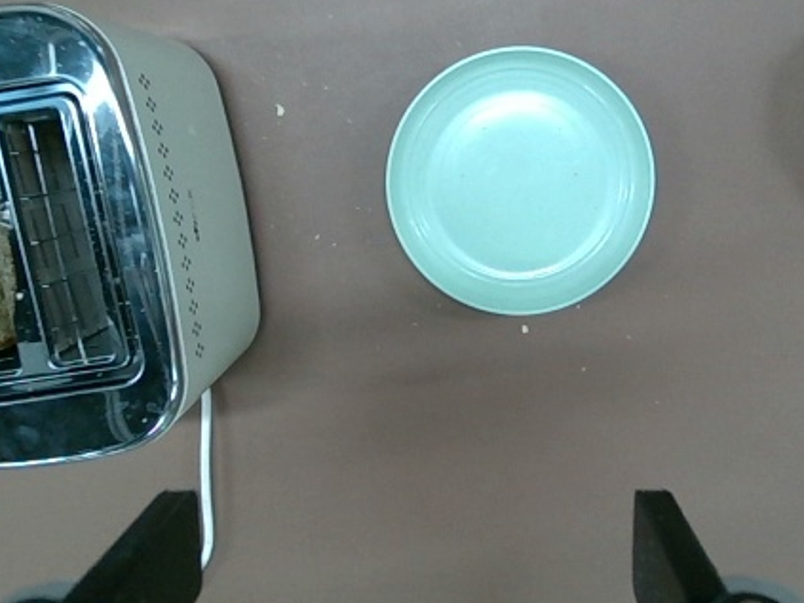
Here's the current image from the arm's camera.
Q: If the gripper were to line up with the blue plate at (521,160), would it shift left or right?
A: right
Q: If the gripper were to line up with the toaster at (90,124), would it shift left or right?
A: left
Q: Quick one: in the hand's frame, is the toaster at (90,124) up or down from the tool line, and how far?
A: up by 96mm
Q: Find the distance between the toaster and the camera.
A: roughly 381mm
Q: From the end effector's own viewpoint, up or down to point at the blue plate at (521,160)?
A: up
